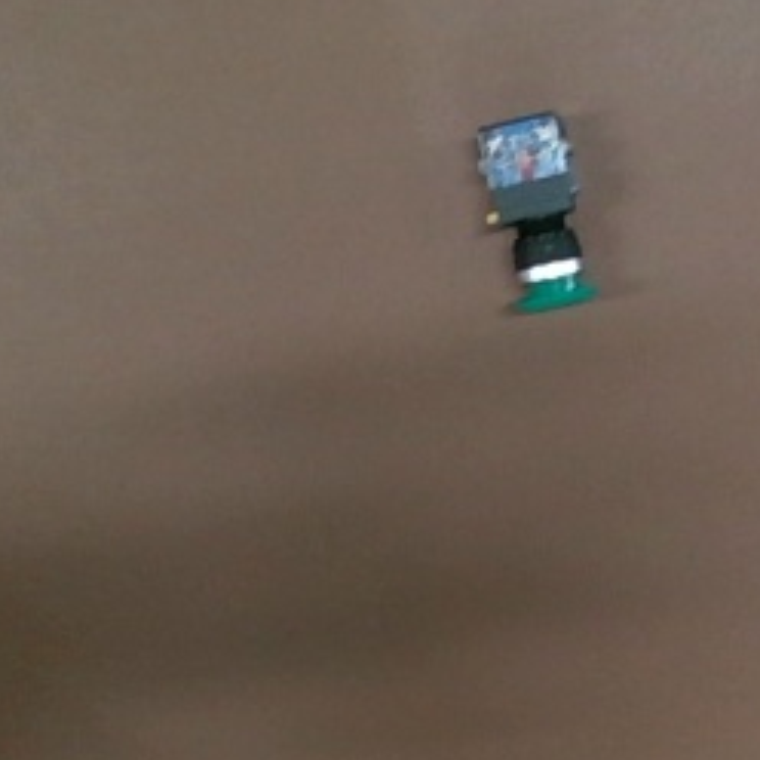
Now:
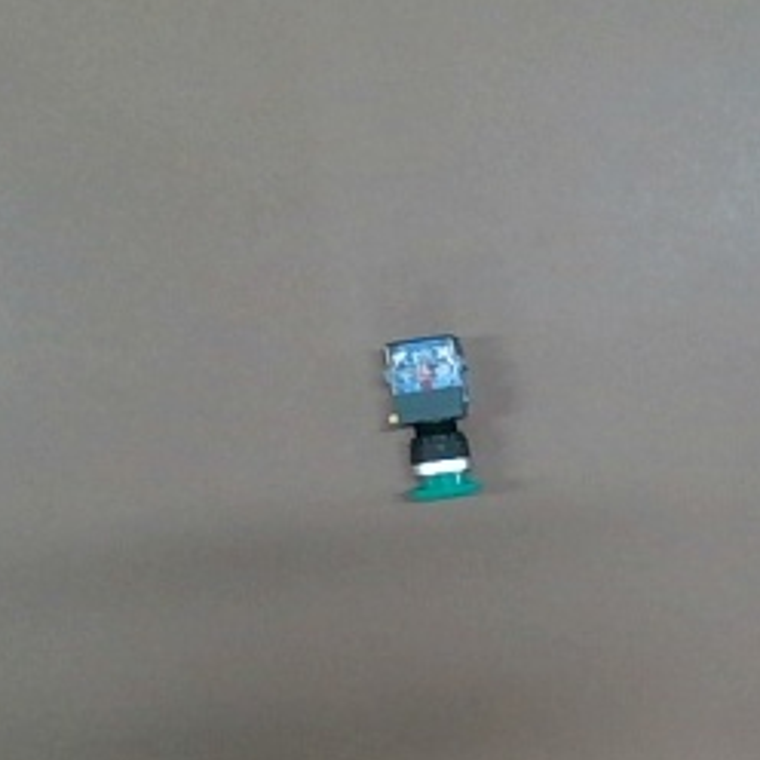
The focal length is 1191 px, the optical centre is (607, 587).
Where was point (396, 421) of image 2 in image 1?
[496, 221]
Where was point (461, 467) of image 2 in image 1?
[572, 269]
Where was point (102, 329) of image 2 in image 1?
[158, 138]
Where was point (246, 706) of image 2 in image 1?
[355, 553]
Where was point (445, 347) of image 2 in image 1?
[547, 128]
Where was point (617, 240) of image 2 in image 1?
out of view
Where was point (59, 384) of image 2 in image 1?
[118, 207]
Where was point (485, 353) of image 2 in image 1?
[592, 133]
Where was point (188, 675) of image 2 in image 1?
[290, 523]
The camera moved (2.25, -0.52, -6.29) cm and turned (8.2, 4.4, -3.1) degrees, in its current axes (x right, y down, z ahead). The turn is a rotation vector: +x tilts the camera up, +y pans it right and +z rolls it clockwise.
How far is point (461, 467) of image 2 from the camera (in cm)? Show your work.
In image 1: (572, 269)
Lens distortion: small
Corrected for the turn = (572, 269) rotated by (-8.2, -4.4, 3.1) degrees = (495, 441)
Disparity in x = 495 - 461 = 34 px
Pixels from centre = 495 - 607 = -112 px
Depth = (focal length * move right - pixels from centre * move ahead) / disparity = (1191 * 2.25 - (-112) * (-6.29)) / 34 = (2679.75 - 704.48) / 34 = 1975.27 / 34 = 58.1 cm
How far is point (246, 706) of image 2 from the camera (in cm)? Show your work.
In image 1: (355, 553)
Lens distortion: small
Corrected for the turn = (355, 553) rotated by (-8.2, -4.4, 3.1) degrees = (254, 709)
Disparity in x = 254 - 246 = 8 px, too small to triangulate
Depth ~ 63.4 cm
